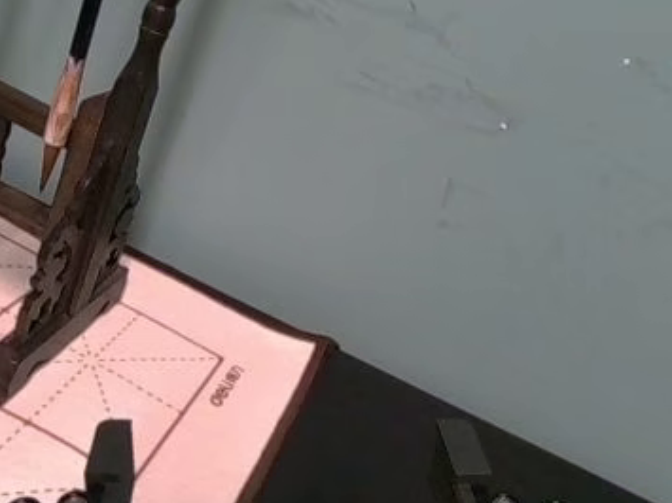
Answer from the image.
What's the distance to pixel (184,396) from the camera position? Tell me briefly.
Estimated at 34.3 centimeters.

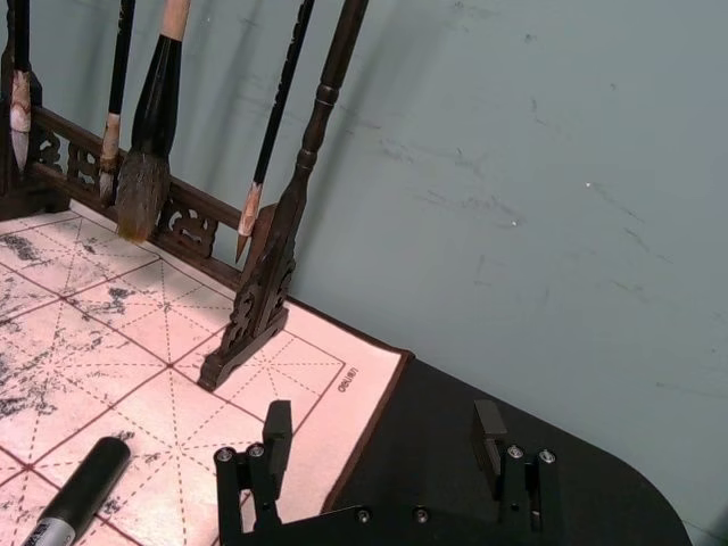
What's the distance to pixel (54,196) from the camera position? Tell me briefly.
Estimated at 40.5 centimeters.

